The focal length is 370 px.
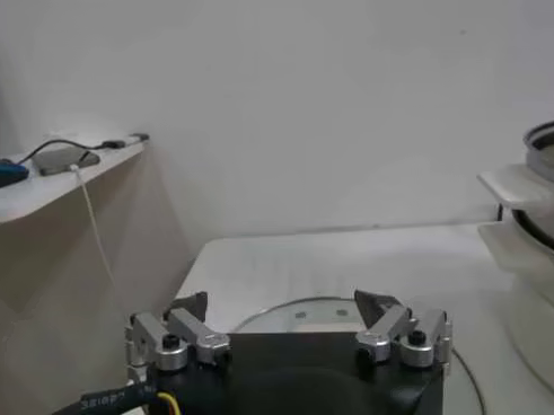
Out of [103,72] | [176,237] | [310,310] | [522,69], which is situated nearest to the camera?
[310,310]

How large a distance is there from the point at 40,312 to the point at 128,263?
284mm

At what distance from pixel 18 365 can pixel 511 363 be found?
109.9 centimetres

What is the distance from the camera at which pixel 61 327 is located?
871mm

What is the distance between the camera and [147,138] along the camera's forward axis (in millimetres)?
699

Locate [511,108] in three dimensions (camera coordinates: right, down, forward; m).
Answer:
(0.384, -0.161, 0.626)

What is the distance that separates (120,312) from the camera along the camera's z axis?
0.839 meters

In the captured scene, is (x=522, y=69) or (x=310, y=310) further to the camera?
(x=522, y=69)

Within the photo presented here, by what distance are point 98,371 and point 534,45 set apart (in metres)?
1.123

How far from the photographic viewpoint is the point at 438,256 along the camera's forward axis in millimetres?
591

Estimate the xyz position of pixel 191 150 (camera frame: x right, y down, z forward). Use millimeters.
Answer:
(-163, -108, 702)

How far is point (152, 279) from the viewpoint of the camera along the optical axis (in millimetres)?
807

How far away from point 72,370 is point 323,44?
958mm

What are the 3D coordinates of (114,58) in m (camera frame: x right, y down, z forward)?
(-0.293, -0.269, 0.658)

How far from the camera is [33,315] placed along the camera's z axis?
86.6 cm

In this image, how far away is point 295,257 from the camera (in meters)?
0.644

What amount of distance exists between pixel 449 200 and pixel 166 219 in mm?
545

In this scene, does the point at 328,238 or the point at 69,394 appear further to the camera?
the point at 69,394

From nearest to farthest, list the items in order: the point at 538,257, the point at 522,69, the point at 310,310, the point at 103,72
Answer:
the point at 538,257 < the point at 310,310 < the point at 522,69 < the point at 103,72

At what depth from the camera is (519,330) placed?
1.248 feet

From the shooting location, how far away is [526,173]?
340 millimetres

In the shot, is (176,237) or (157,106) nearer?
(157,106)

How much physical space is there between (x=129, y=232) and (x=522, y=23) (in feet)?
2.579
